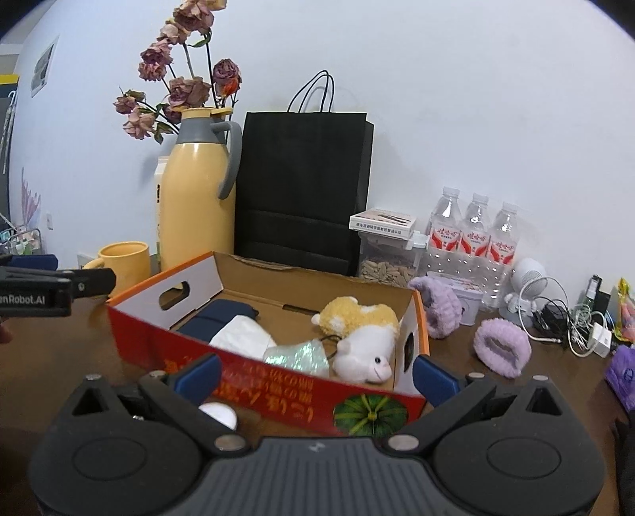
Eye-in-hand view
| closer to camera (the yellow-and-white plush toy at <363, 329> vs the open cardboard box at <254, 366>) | the open cardboard box |
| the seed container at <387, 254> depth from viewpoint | 486 millimetres |
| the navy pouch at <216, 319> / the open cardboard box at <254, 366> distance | 142 millimetres |
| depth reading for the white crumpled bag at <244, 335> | 322 millimetres |
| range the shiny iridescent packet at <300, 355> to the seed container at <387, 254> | 291 millimetres |
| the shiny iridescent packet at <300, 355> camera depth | 253 millimetres |
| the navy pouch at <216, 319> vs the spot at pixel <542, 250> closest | the navy pouch at <216, 319> |
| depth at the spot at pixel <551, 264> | 496 millimetres |
